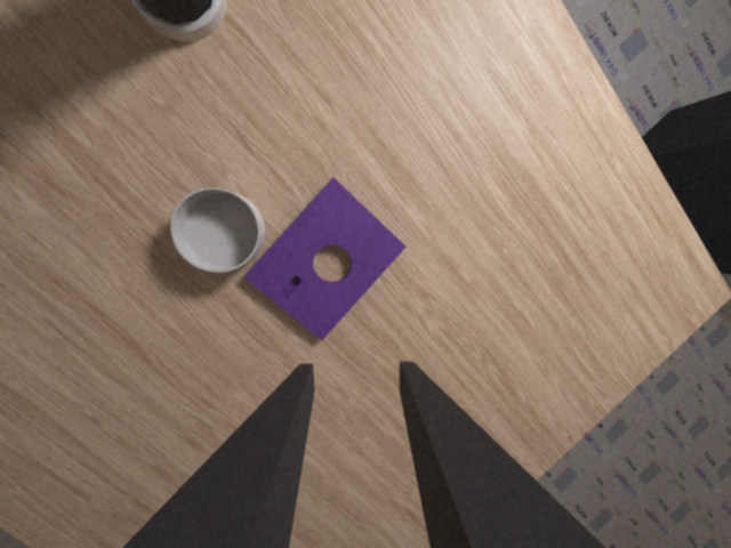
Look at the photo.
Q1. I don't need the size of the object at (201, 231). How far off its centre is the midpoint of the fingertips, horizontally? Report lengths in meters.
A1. 0.120

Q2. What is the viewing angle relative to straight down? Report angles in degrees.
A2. 12

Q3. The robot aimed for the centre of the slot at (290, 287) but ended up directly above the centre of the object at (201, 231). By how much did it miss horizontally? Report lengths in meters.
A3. 0.097

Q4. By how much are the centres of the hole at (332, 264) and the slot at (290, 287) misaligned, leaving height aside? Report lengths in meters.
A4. 0.056

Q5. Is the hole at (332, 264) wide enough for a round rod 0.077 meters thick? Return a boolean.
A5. False

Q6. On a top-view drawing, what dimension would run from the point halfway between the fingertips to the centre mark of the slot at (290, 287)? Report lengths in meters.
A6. 0.045

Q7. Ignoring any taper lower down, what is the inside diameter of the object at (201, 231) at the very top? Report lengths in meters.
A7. 0.082

